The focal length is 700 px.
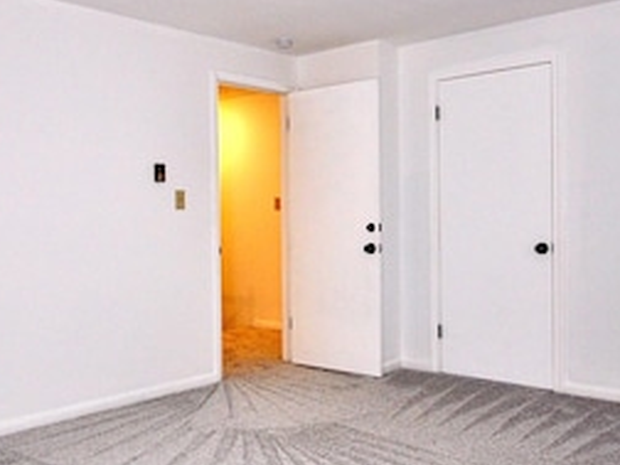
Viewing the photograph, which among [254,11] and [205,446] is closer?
[205,446]

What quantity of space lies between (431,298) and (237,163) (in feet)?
8.59

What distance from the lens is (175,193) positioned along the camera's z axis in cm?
428

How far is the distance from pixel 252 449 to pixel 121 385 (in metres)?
1.08

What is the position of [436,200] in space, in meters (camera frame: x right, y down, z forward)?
(0.82, -0.22, 4.81)

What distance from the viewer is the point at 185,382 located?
4.32 metres

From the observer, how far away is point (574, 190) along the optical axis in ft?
14.1

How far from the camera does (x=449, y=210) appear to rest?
4.77 metres

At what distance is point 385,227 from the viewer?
15.8ft

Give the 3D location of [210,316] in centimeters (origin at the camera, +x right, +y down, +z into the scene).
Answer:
(-66, 54, 450)

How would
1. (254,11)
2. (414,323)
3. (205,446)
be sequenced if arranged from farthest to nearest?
(414,323)
(254,11)
(205,446)

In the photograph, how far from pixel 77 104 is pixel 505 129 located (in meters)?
2.60

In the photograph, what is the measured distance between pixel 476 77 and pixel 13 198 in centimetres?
293

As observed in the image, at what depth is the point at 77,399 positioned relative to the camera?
3.72m

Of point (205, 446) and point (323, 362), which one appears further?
point (323, 362)

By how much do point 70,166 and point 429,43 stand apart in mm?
2543

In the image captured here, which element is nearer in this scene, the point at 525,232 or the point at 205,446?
the point at 205,446

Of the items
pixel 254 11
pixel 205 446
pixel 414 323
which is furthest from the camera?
pixel 414 323

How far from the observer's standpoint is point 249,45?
15.6ft

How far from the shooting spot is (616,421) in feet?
12.4

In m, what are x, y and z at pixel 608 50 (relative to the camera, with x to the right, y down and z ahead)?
(1.65, -1.03, 4.14)

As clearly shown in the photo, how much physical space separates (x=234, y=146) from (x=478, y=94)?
2757 mm

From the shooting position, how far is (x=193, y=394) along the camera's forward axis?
4.21m
